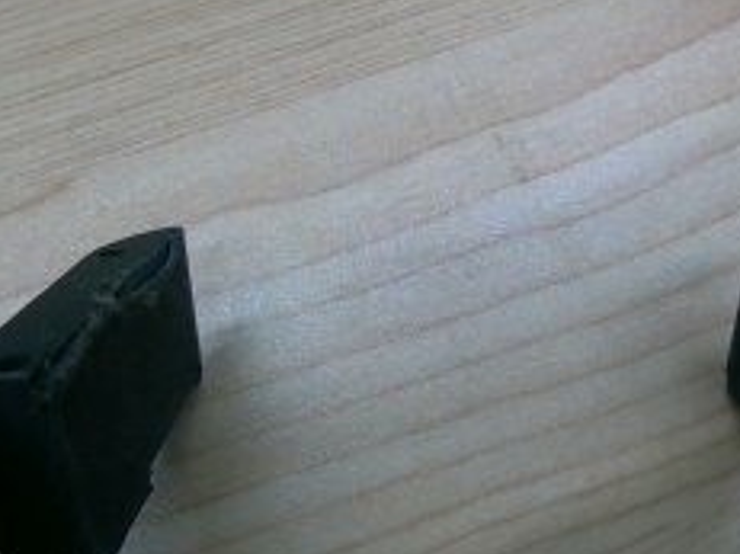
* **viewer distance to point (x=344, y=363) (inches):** 4
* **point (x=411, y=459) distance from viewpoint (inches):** 4
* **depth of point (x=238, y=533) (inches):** 4
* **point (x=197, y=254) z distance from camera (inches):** 4
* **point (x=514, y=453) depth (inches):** 4
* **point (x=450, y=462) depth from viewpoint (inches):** 4
